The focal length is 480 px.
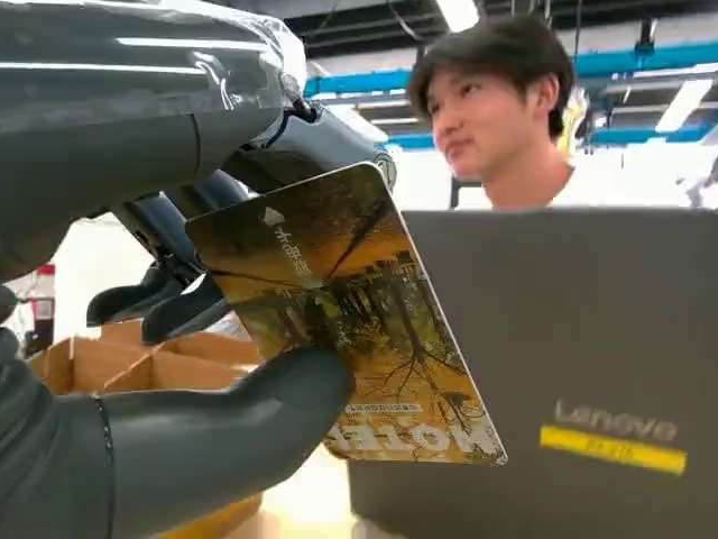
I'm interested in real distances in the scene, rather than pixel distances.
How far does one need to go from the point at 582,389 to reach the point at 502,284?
2.97 inches

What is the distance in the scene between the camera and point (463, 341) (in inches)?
11.98

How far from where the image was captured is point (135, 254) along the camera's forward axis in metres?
0.666

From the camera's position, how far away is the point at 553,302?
27.3cm

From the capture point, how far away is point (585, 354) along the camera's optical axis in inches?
10.71

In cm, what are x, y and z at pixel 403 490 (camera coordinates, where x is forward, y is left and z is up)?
(35.5, -3.3, -16.4)

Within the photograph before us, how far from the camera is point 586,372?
274 millimetres

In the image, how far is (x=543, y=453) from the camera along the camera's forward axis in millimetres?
297

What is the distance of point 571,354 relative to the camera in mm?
276

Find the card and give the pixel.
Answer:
[347, 309]

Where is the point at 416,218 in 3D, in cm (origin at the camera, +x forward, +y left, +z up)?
(30.0, -3.6, 3.2)

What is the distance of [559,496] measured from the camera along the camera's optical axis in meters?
0.299
